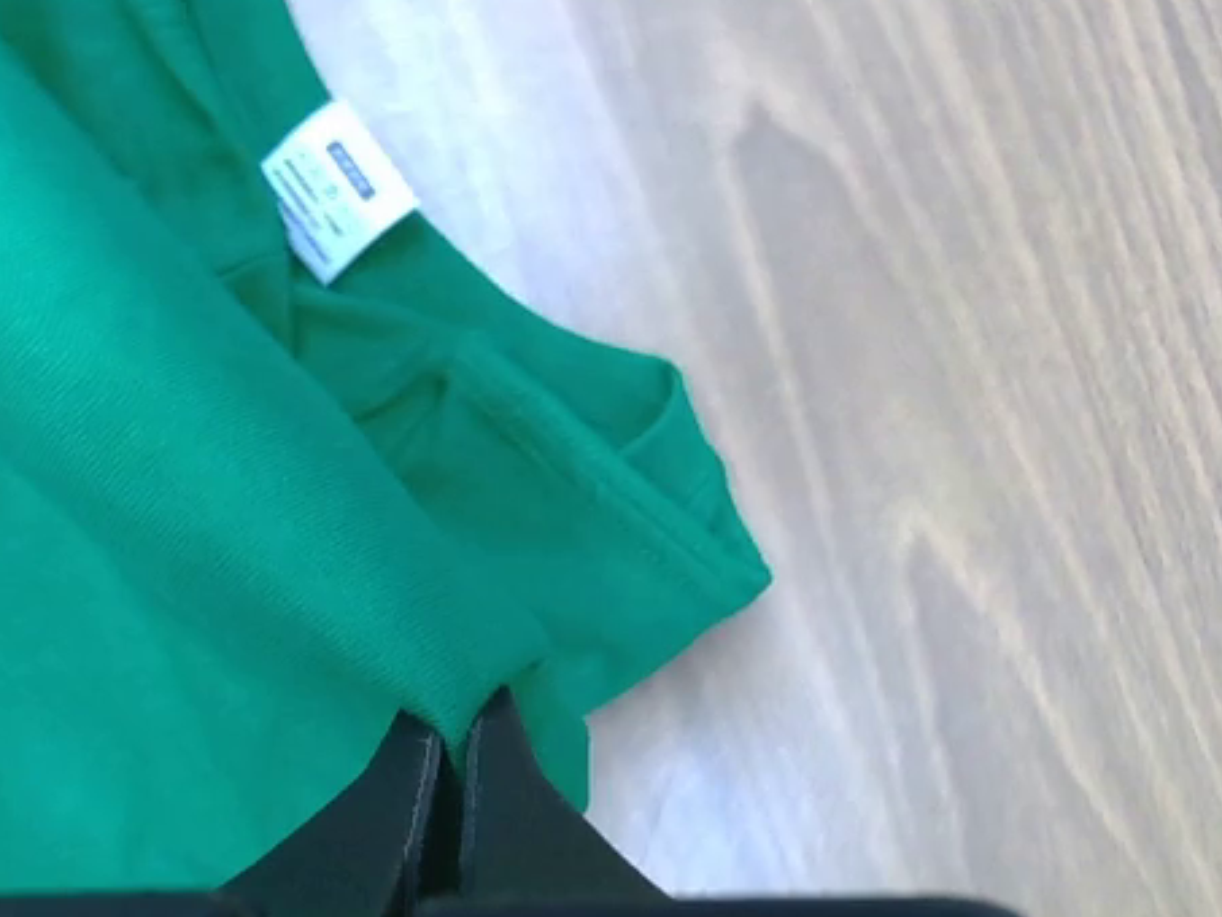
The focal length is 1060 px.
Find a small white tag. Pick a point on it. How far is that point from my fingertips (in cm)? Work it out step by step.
Where the fingertips would meet: at (463, 709), depth ≈ 14.9 cm
Small white tag: at (341, 192), depth ≈ 23.7 cm
Ahead = object depth − fingertip depth = 23.7 − 14.9 = 8.8 cm
Right of the fingertips ≈ -3.1 cm
Down from the fingertips ≈ -10.4 cm
Distance = √(ahead² + right² + down²) = √(8.8² + (-3.1)² + (-10.4)²) = 14.0 cm
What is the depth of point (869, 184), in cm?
24.5
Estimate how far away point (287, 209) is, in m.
0.238
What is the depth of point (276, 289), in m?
0.235
